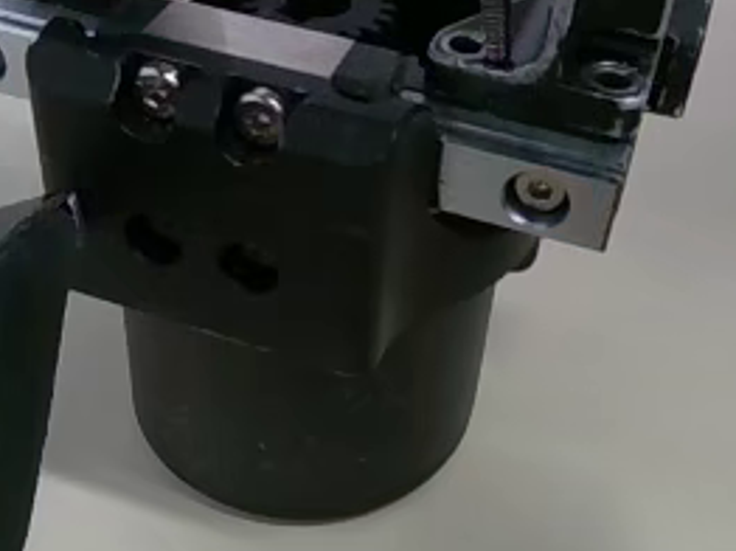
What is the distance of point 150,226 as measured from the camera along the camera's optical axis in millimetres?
110

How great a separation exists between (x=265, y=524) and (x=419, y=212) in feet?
0.195

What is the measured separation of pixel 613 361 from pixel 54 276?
0.097 metres

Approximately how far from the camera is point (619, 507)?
14.8 centimetres

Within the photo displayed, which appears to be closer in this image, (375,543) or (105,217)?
(105,217)

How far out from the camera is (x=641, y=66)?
9.4cm

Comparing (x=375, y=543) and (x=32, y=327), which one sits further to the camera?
(x=375, y=543)

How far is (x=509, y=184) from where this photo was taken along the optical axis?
0.099 m

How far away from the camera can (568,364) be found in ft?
0.545

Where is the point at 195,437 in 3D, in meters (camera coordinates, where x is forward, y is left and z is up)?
(0.139, 0.021, -0.020)

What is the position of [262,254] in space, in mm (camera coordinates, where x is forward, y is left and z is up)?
(104, 10, 2)

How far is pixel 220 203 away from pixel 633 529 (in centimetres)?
7.5

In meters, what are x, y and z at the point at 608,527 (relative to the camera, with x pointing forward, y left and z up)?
(0.146, -0.031, -0.032)

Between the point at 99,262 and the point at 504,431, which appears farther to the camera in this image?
the point at 504,431

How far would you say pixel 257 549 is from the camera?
0.464 ft

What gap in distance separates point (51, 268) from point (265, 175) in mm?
19

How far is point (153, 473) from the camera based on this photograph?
14.9 cm

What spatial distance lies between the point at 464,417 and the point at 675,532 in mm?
30

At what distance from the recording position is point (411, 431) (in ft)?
0.454

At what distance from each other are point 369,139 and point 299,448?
54 mm

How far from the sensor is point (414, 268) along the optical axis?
0.345ft
